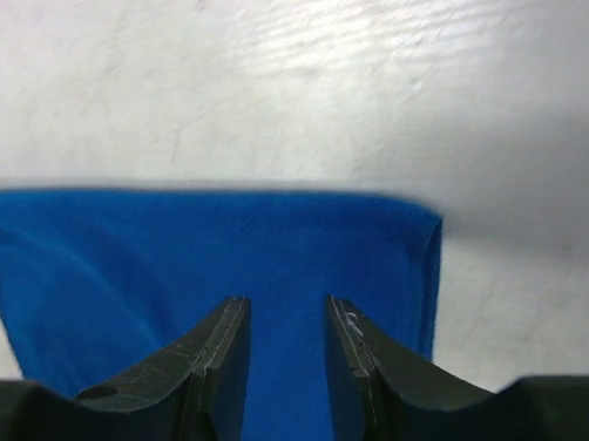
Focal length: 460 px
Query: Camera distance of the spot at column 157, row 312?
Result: The depth of the spot at column 157, row 312 is 10 inches.
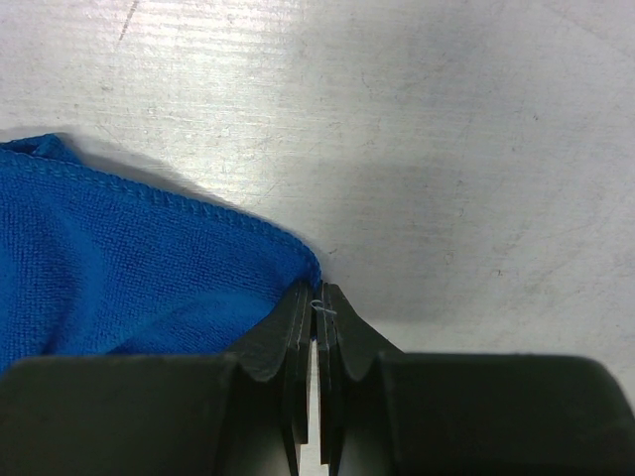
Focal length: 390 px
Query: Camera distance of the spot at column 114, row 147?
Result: The depth of the spot at column 114, row 147 is 5 inches.
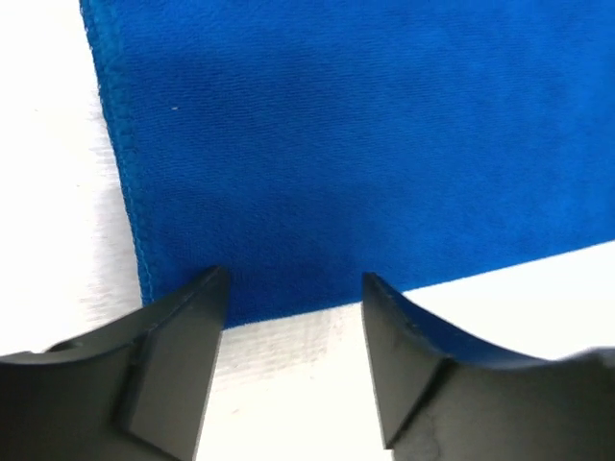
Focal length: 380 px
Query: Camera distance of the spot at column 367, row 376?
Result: The depth of the spot at column 367, row 376 is 9 inches.
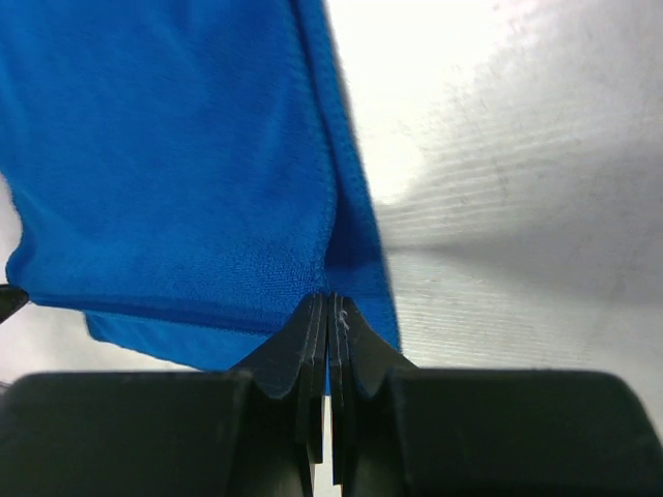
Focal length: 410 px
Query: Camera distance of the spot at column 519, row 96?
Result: The depth of the spot at column 519, row 96 is 5 inches.
